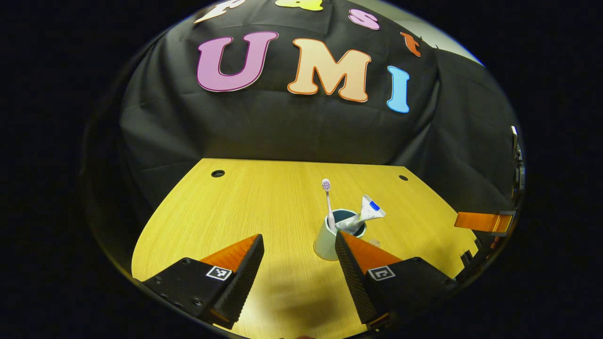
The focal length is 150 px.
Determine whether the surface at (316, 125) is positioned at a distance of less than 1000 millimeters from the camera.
yes

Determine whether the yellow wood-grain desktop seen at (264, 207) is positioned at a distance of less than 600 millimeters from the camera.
yes

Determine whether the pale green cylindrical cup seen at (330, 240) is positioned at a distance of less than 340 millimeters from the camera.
yes

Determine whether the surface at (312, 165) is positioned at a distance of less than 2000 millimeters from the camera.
yes

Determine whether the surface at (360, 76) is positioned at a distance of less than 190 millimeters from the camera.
no

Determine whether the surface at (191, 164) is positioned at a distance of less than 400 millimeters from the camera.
no

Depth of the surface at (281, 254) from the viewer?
266 millimeters

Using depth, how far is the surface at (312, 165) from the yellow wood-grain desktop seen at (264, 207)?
341 millimeters

